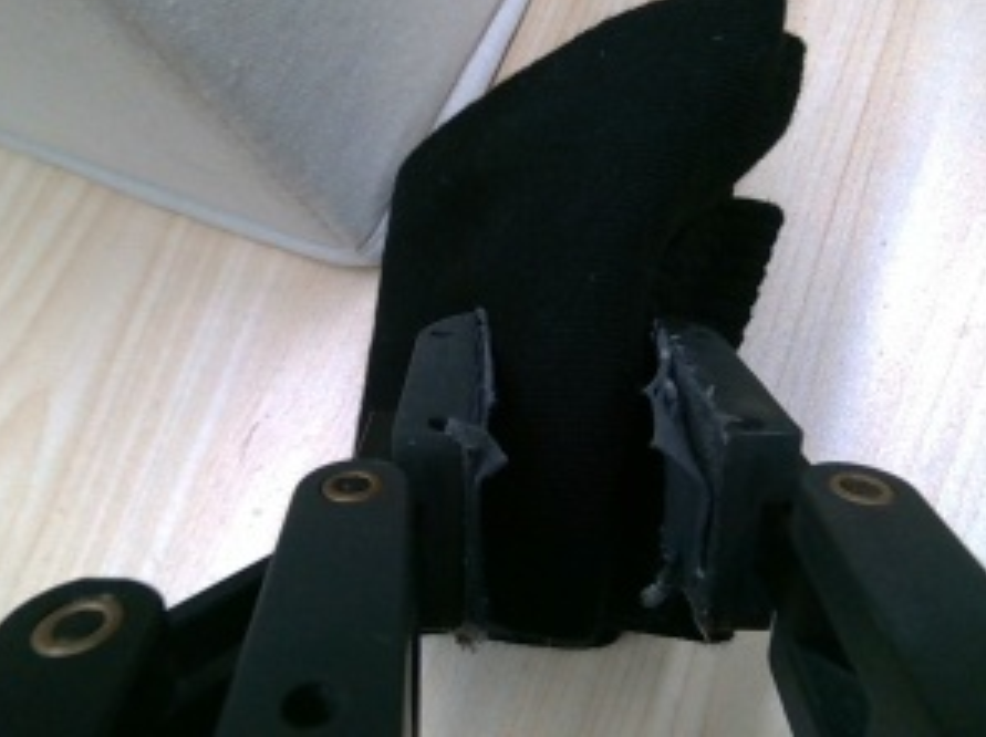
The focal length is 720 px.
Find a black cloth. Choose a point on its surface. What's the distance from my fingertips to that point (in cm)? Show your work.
Where the fingertips would meet: pixel (563, 386), depth ≈ 11.4 cm
Black cloth: pixel (572, 227), depth ≈ 10.2 cm
Forward = object depth - fingertip depth = 10.2 - 11.4 = -1.2 cm
Right of the fingertips ≈ 0.0 cm
Down from the fingertips ≈ -2.3 cm
Total distance = √(forward² + right² + down²) = √((-1.2)² + 0.0² + (-2.3)²) = 2.6 cm
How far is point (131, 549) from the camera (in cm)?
15.8
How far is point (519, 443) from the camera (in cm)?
9.9
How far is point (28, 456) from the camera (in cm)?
17.1
